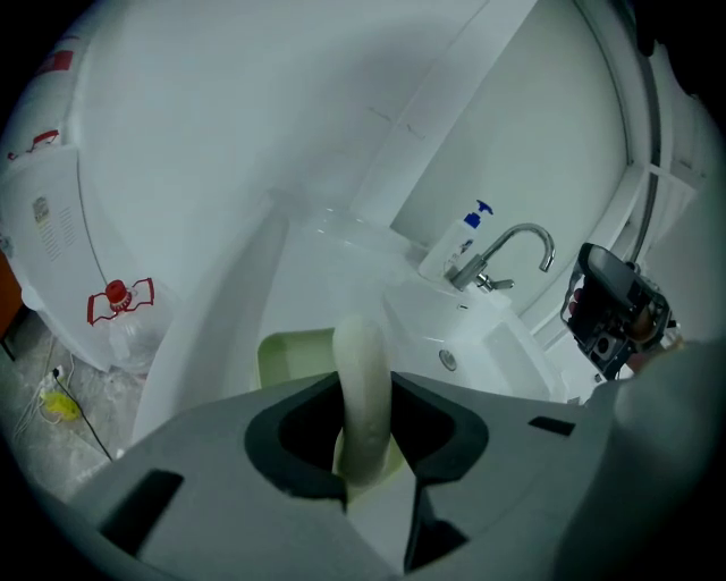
Input: Which has the larger distance to the camera, point (289, 196) or point (474, 355)?
Output: Point (474, 355) is more distant.
Input: In three-dimensional space, how far apart are point (403, 156) and point (410, 338)?
Output: I'd say 41 cm.
Input: How far apart, point to point, are point (289, 196) and point (380, 170)?
Output: Around 18 cm, point to point.
Input: Is point (491, 188) farther from the camera than point (406, 183), or is it the other way around?
Output: Probably point (491, 188).
Input: How far is point (474, 355) located from point (406, 183)?
Output: I'd say 57 cm.
Input: How far into the scene is point (410, 338), counting from the camera?
Output: About 42 cm from the camera.
Input: Please report the distance between the lens and point (380, 170).
Output: The camera is 29 cm from point (380, 170).
Input: What is the depth value of point (403, 156)?
Output: The camera is 27 cm from point (403, 156).
